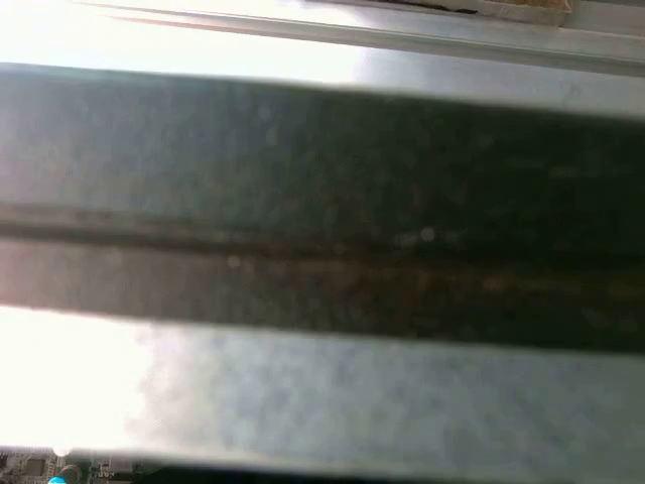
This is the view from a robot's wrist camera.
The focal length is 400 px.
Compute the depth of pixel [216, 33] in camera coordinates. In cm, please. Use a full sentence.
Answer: In camera coordinates, pixel [216, 33] has a depth of 20.2cm.
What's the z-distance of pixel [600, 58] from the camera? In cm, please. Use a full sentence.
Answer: The camera is separated from pixel [600, 58] by 20.5cm.
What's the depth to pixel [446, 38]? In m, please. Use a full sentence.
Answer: Looking through the camera, pixel [446, 38] is about 0.204m away.
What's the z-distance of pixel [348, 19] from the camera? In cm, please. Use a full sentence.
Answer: Pixel [348, 19] sits 20.4cm from the camera.
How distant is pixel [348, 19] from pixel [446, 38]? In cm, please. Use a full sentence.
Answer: Pixel [446, 38] and pixel [348, 19] sit about 5.2cm from each other.
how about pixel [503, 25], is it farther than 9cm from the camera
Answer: yes
